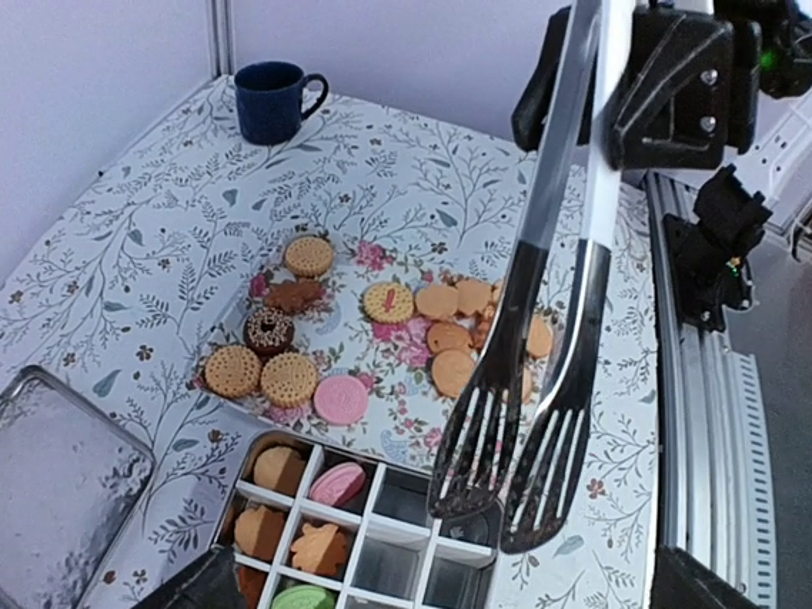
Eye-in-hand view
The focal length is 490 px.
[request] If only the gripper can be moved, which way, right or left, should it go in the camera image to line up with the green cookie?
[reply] Left
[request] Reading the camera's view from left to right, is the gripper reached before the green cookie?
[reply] No
